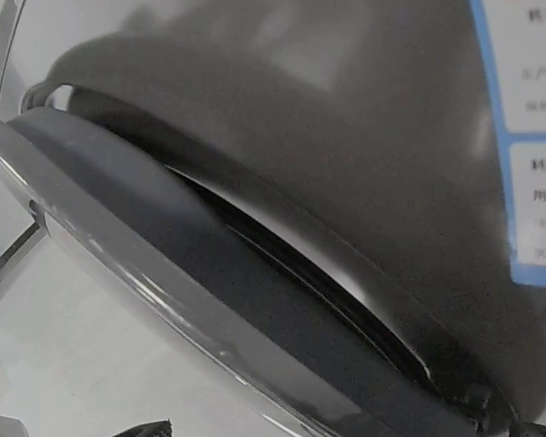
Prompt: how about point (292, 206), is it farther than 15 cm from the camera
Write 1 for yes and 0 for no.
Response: 0

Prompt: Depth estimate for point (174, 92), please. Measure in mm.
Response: 93 mm

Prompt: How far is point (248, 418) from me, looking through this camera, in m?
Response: 0.768 m

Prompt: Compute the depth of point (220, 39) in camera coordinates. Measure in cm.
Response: 6.9 cm

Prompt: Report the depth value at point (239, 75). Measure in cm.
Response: 7.4 cm

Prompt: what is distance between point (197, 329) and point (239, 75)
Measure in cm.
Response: 5.4 cm

